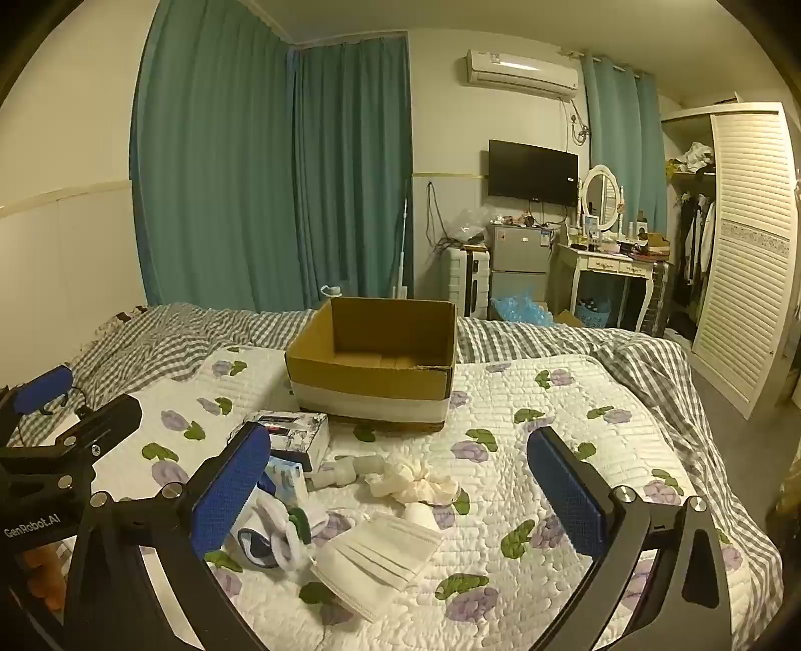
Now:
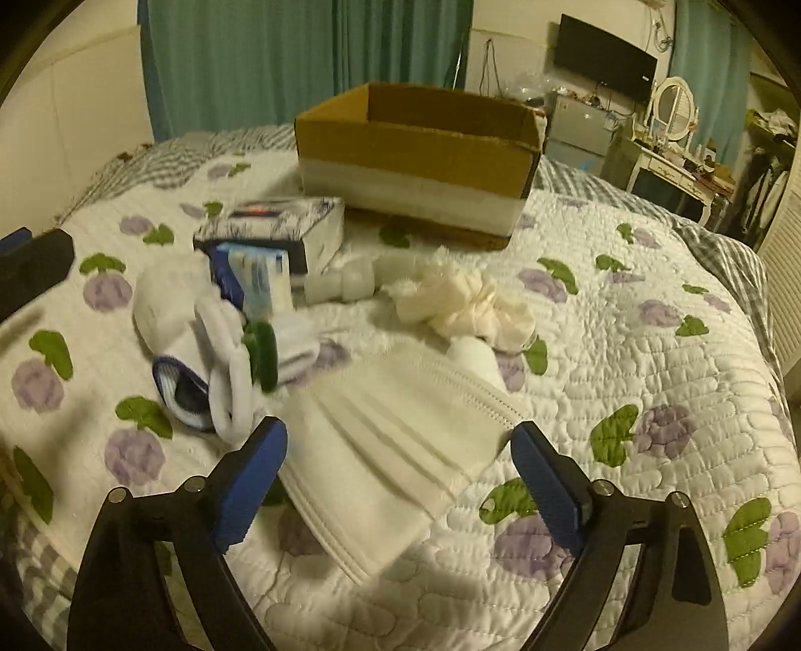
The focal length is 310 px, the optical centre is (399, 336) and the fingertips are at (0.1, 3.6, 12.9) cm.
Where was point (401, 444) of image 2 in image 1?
[381, 563]
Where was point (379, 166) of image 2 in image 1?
[347, 391]
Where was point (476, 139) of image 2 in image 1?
[408, 370]
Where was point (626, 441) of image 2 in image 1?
[525, 543]
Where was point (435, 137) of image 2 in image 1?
[381, 371]
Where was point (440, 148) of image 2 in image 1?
[385, 378]
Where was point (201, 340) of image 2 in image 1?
[263, 518]
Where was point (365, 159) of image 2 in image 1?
[338, 387]
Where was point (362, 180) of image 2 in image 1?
[337, 398]
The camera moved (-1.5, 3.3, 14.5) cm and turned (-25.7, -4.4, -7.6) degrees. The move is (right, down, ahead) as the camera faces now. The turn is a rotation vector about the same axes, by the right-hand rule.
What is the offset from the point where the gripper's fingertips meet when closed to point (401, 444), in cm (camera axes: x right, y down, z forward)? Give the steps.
Match in image 1: (381, 563)
Lens distortion: too large to triangulate
Estimated depth ≈ 10.9 cm
Right of the camera ≈ 0.1 cm
Down from the camera ≈ 4.0 cm
From the fingertips = (right, down, depth) - fingertips = (0.1, 4.0, 10.9) - (0.1, 3.6, 12.9) = (0.0, 0.4, -2.0) cm
Is that point where the fingertips would close? yes
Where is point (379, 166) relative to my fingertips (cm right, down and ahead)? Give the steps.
Match in image 1: (347, 391)
Lens distortion: too large to triangulate
Estimated depth ≈ 23.3 cm
Right of the camera ≈ -1.7 cm
Down from the camera ≈ -14.3 cm
From the fingertips = (right, down, depth) - fingertips = (-1.7, -14.3, 23.3) - (0.1, 3.6, 12.9) = (-1.8, -17.9, 10.4) cm
Is that point where the fingertips would close? no
